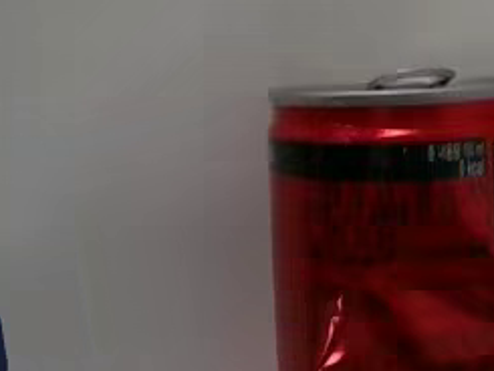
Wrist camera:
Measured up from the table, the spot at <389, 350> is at 5.0 cm.
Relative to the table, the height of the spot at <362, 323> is 4.9 cm.
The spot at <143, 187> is 0.0 cm above the table.
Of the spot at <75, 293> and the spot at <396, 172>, the spot at <396, 172> is higher.
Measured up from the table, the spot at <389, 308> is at 5.1 cm.
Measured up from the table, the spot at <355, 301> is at 4.8 cm.
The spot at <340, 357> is 4.6 cm above the table.
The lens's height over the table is 17.6 cm.
